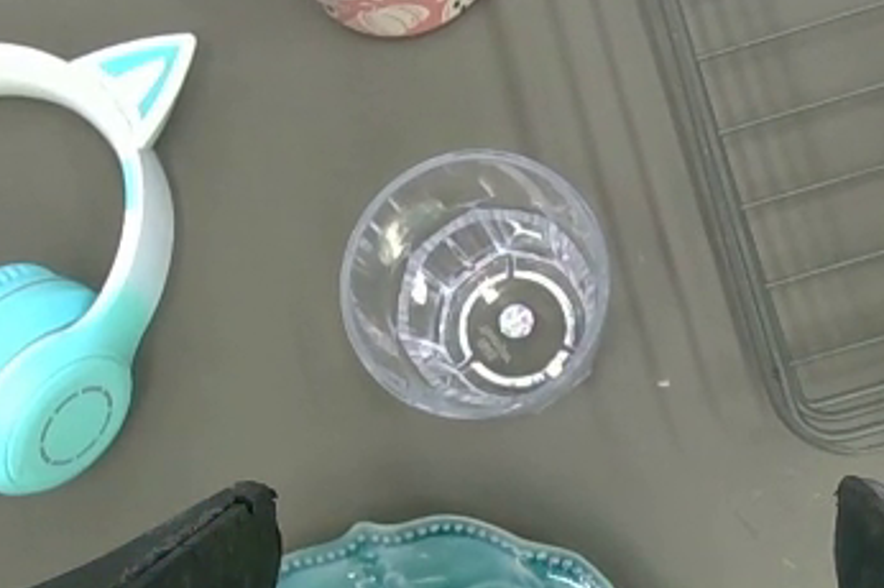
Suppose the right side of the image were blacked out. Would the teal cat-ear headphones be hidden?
No.
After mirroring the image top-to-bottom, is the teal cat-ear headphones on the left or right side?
Left.
